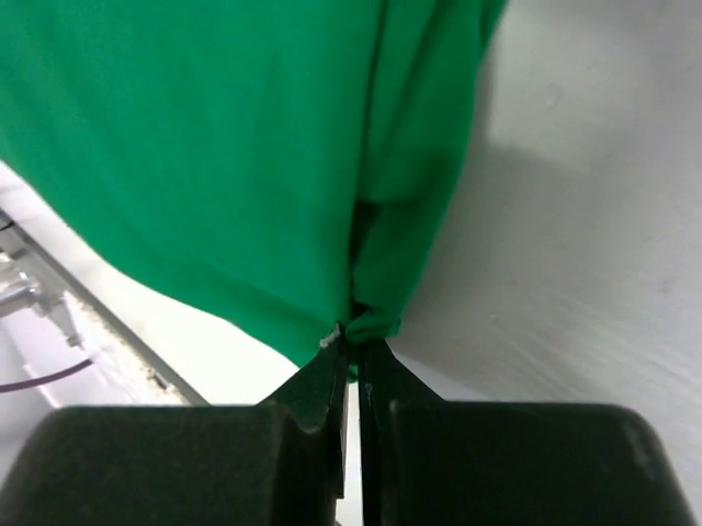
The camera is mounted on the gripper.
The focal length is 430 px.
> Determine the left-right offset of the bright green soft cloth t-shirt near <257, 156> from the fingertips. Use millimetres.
left by 27 millimetres
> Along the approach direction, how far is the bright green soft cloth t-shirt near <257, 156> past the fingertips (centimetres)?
approx. 2.7 centimetres
